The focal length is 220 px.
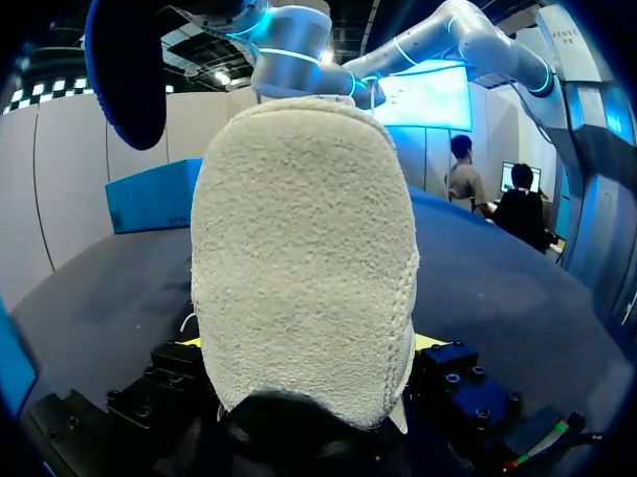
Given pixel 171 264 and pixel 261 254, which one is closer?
pixel 261 254

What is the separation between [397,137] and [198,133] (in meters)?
2.250

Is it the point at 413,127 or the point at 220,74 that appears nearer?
the point at 413,127

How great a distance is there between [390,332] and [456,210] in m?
0.550

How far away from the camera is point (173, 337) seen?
0.431 ft

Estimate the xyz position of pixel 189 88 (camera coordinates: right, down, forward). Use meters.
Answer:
(-2.727, -3.250, 3.311)

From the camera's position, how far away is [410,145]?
6.377ft

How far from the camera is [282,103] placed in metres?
0.050

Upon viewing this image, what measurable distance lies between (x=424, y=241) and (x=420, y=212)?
0.582 feet

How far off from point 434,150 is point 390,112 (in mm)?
560

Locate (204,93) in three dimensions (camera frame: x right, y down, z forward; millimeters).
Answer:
(-1386, -1811, 2038)

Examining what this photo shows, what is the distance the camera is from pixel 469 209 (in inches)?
61.73

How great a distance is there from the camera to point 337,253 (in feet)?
0.161

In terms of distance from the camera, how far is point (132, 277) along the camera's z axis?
0.693 ft

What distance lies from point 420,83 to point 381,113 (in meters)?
0.490

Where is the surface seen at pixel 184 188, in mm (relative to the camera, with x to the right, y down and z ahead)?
(-267, -103, 380)

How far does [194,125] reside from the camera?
2.089 metres

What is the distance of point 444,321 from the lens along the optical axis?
14.4 centimetres

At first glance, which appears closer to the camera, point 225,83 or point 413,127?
point 413,127

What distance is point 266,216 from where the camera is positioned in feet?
0.161

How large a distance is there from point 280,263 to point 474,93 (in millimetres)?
2626

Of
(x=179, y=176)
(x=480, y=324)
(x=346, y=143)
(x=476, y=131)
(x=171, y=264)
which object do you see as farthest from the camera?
(x=476, y=131)

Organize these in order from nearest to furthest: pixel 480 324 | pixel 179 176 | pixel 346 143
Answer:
1. pixel 346 143
2. pixel 480 324
3. pixel 179 176
